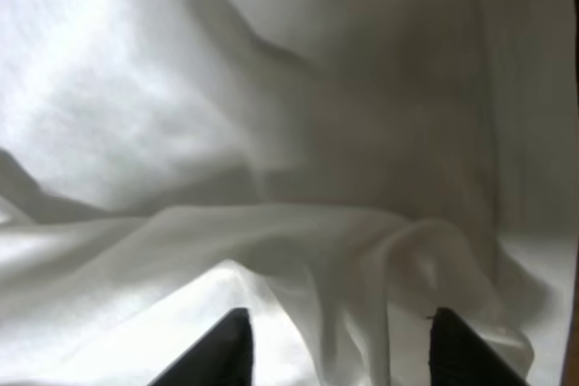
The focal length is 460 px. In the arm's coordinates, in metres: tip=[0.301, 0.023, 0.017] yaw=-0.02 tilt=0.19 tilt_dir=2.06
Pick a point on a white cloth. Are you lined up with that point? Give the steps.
White cloth: pixel (235, 115)
Where the gripper would land: (350, 292)
Gap right in the image ≈ -0.028 m
Gap up in the image ≈ 0.043 m
Image right, in the arm's axes = (cos(yaw), sin(yaw)) = (cos(-0.02), sin(-0.02)) = (1.000, -0.020)
Image up, in the arm's axes = (-sin(yaw), cos(yaw)) = (0.020, 1.000)
Move = gap right * image right + gap up * image up = -0.028 * (1.000, -0.020) + 0.043 * (0.020, 1.000) = (-0.027, 0.044) m
Target = tip + move = (0.301, 0.023) + (-0.027, 0.044) = (0.274, 0.067) m
Length of the move = sqrt((-0.027)^2 + 0.044^2) = 0.052 m
Lined up (within 0.02 m)? 0.052 >= 0.02, so no
